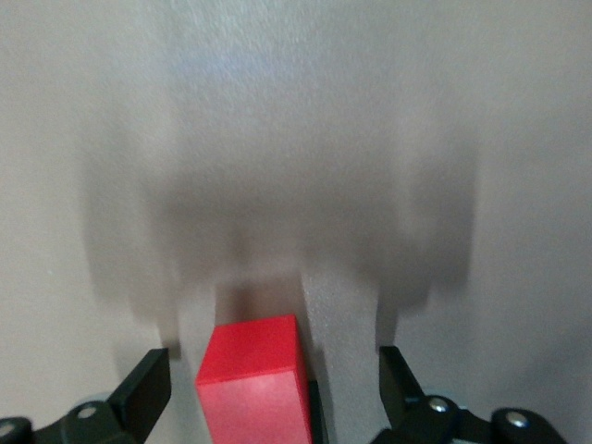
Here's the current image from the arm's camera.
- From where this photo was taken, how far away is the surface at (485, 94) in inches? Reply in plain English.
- The range from the camera to the surface at (485, 94) is 5.1 in.
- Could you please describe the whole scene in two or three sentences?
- A red block sits near the bottom centre of the view, between the two black fingers of a gripper, with something dark partly visible beside it. The rest of the view is a plain, greyish surface with soft shadows and a faint sheen.
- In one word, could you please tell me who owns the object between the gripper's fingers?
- Unknown.
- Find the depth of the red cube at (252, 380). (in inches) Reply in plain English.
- The red cube at (252, 380) appears at a camera distance of 4.6 in.
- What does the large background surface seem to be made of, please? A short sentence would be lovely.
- It seems to be made of metal, judging by its grey, slightly shiny look.
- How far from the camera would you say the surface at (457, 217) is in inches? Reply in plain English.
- From the lens, the surface at (457, 217) is about 5.6 in away.
